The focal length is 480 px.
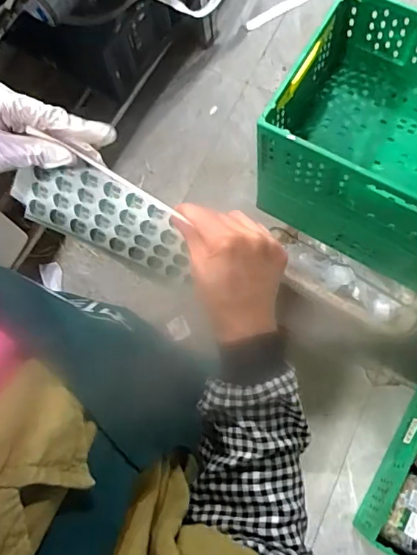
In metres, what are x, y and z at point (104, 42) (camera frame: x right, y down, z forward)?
(-0.336, -0.767, 1.584)

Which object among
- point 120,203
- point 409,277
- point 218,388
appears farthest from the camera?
point 409,277

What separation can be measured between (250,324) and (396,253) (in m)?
0.846

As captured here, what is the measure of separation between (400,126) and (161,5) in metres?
0.877

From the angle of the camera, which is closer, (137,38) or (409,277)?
(409,277)

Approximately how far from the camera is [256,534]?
36.5 centimetres

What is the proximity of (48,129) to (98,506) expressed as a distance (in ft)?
0.894

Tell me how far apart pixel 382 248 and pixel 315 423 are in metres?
0.652

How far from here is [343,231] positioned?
3.806 ft

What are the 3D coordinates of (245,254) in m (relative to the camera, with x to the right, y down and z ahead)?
(0.029, -0.018, 0.370)

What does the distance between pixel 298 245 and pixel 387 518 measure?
750 millimetres

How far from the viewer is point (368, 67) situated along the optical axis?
1192mm

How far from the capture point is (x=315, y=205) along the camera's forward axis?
1.124 meters

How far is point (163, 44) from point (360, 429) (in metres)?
1.411

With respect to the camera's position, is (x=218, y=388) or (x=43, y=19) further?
(x=43, y=19)

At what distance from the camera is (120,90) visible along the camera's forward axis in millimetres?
1695

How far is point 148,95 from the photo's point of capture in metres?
1.961

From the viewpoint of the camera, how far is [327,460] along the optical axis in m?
1.476

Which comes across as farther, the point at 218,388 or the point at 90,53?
the point at 90,53

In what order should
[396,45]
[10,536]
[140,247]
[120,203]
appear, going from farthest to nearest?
1. [396,45]
2. [140,247]
3. [120,203]
4. [10,536]

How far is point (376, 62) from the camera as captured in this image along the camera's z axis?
1.171 m

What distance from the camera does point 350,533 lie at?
4.531 feet

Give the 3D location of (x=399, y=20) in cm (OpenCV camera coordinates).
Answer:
(42.1, -56.5, 103.3)
